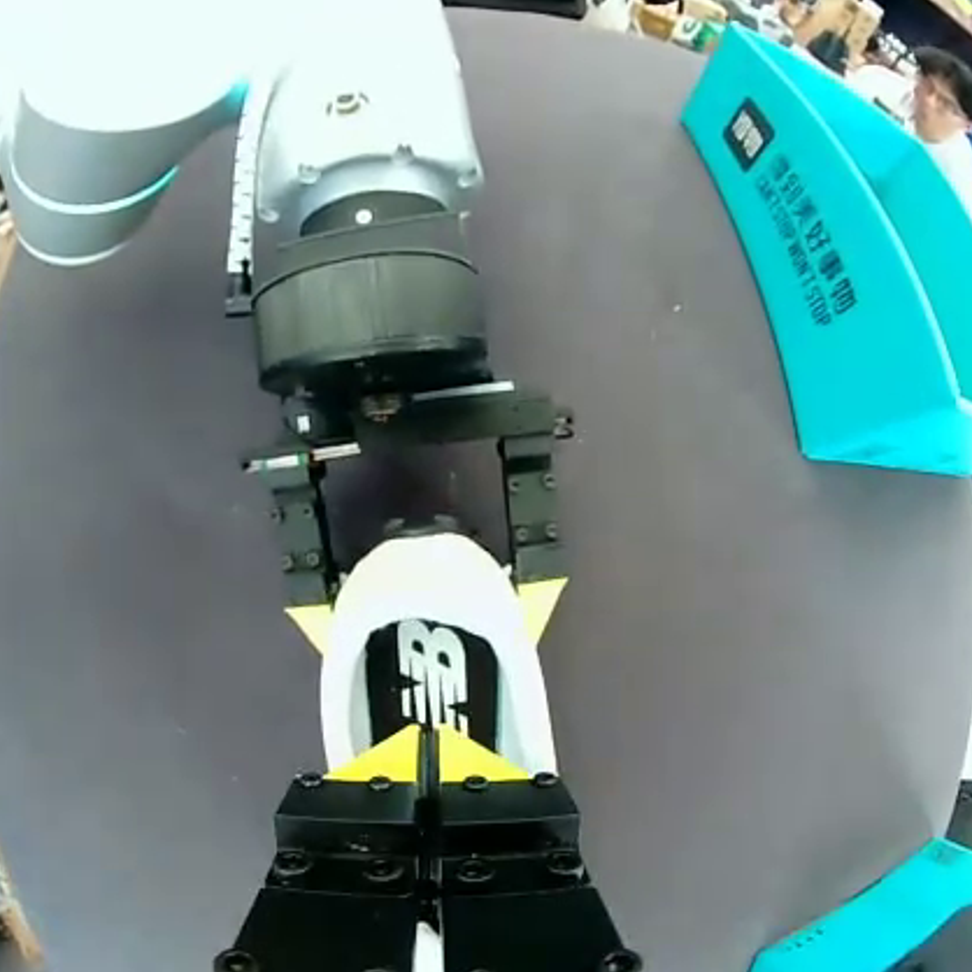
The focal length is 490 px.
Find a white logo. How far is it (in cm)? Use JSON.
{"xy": [431, 652], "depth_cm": 20.9}
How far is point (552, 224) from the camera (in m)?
0.274
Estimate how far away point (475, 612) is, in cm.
14.2
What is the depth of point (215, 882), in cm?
23.8
